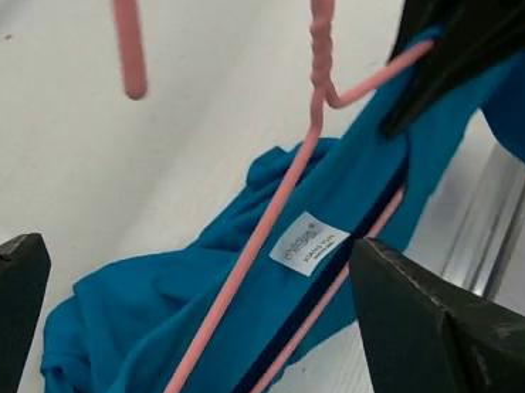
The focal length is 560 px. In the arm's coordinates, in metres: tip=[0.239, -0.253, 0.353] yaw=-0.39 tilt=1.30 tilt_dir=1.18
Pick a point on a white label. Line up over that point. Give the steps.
White label: at (307, 240)
Where the gripper would land: (200, 371)
Offset right in the picture ~ 0.043 m
Offset up in the picture ~ 0.025 m
Picture right, in the arm's axes = (cos(yaw), sin(yaw)) = (cos(-0.39), sin(-0.39)) = (0.925, -0.380)
Picture up, in the arm's axes = (-sin(yaw), cos(yaw)) = (0.380, 0.925)
Move = offset right * picture right + offset up * picture up = 0.043 * (0.925, -0.380) + 0.025 * (0.380, 0.925) = (0.049, 0.007) m
New position = tip + move = (0.239, -0.253) + (0.049, 0.007) = (0.288, -0.246) m
Distance to move = sqrt(0.049**2 + 0.007**2) = 0.049 m
Lined up to begin with (within 0.02 m)? 0.049 >= 0.02, so no
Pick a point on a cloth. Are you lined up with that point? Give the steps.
Cloth: at (115, 339)
Where the gripper would land: (200, 371)
Offset right in the picture ~ -0.070 m
Offset up in the picture ~ 0.022 m
Picture right, in the arm's axes = (cos(yaw), sin(yaw)) = (cos(-0.39), sin(-0.39)) = (0.925, -0.380)
Picture up, in the arm's axes = (-sin(yaw), cos(yaw)) = (0.380, 0.925)
Move = offset right * picture right + offset up * picture up = -0.070 * (0.925, -0.380) + 0.022 * (0.380, 0.925) = (-0.056, 0.047) m
New position = tip + move = (0.239, -0.253) + (-0.056, 0.047) = (0.183, -0.206) m
Distance to move = sqrt((-0.056)**2 + 0.047**2) = 0.073 m
Lined up (within 0.02 m)? 0.073 >= 0.02, so no
